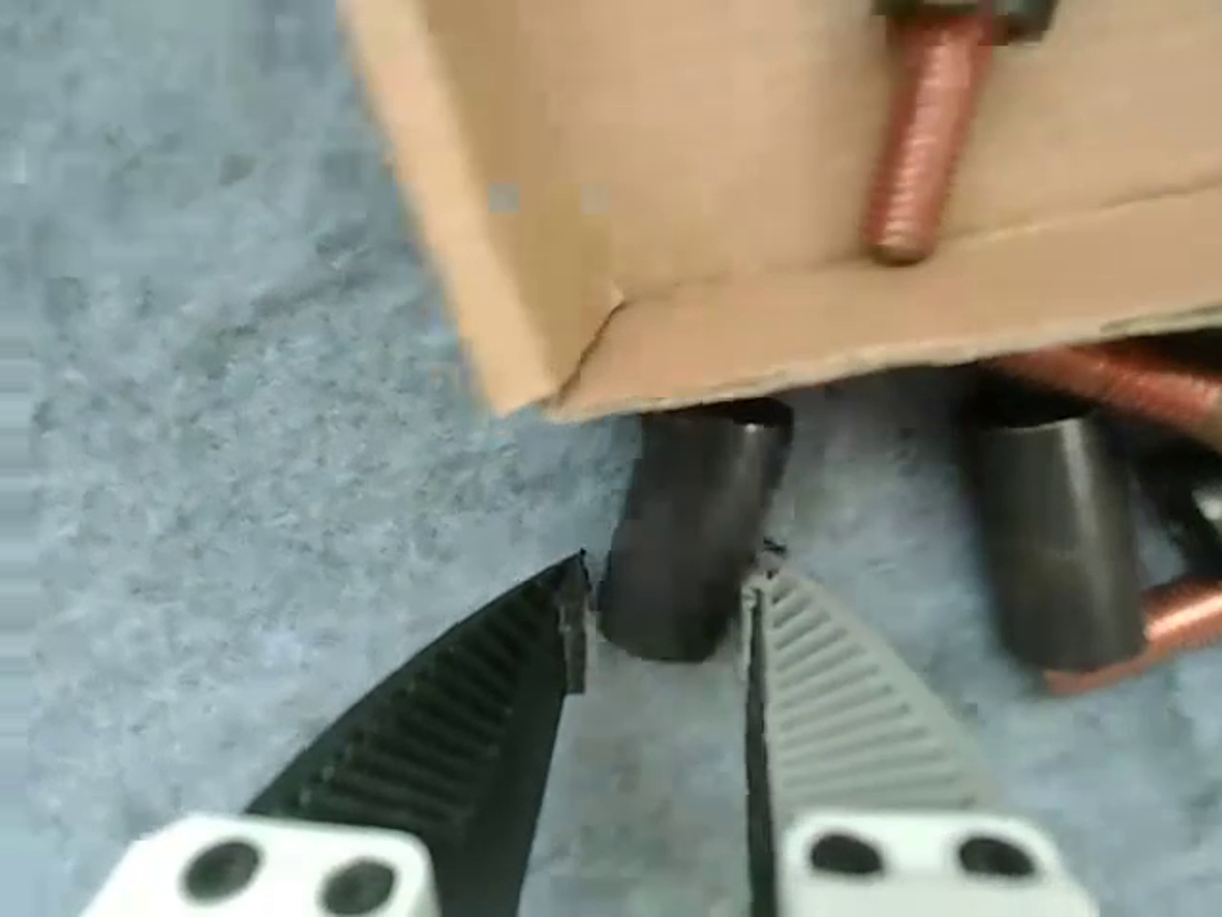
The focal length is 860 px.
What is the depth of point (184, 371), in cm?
11.4
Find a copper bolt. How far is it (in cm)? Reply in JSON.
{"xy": [1180, 610], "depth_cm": 11.4}
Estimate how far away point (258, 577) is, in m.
0.12
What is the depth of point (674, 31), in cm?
9.7
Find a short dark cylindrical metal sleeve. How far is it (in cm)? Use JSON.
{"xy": [1054, 497], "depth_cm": 10.6}
